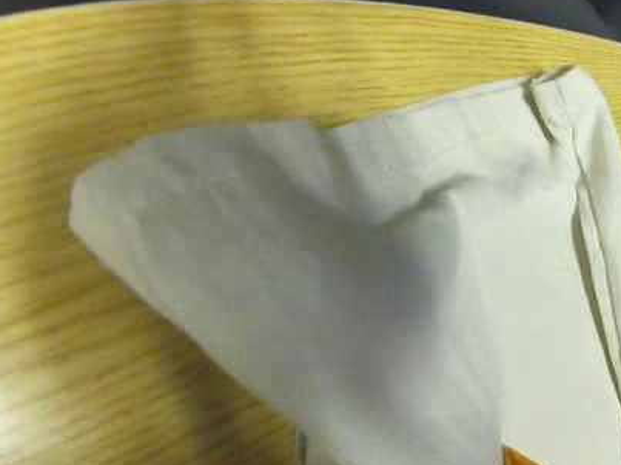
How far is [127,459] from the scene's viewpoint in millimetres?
99

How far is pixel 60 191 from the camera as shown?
106 millimetres

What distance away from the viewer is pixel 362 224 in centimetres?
13.7

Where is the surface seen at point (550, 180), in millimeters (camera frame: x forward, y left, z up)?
(195, -103, 27)

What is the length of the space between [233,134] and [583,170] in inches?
6.74

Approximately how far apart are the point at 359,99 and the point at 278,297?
3.26 inches

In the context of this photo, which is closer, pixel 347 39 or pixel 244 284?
pixel 244 284

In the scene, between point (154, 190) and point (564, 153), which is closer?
point (154, 190)

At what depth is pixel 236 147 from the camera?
0.123 meters

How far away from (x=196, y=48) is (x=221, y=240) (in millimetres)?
64

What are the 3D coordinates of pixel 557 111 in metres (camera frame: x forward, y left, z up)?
(0.200, -0.110, 0.066)

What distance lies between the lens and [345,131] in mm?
147

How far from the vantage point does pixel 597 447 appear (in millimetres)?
182

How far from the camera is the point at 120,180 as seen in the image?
10.7cm

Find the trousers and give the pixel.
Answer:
(419, 301)

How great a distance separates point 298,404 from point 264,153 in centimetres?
7.1

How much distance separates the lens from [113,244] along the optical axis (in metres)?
0.107
